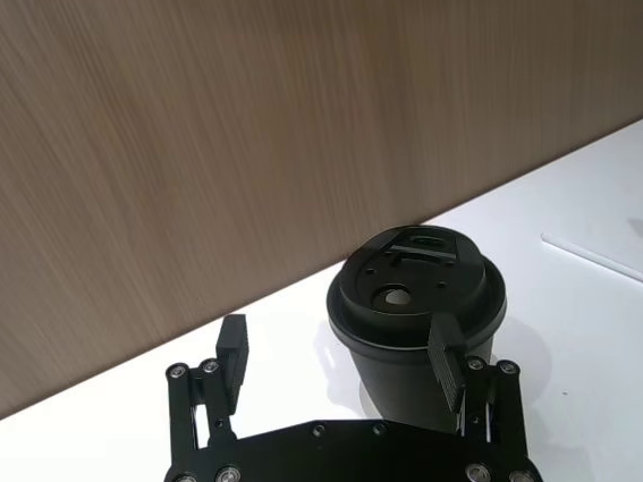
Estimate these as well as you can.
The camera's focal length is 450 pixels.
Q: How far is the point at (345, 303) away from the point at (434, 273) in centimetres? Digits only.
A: 4.5
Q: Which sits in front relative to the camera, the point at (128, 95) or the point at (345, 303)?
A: point at (345, 303)
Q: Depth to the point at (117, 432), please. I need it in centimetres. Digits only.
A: 31.1
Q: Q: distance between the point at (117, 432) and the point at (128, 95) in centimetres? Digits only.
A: 22.9
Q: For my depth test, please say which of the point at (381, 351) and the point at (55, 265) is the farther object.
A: point at (55, 265)
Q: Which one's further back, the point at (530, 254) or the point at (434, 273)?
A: point at (530, 254)
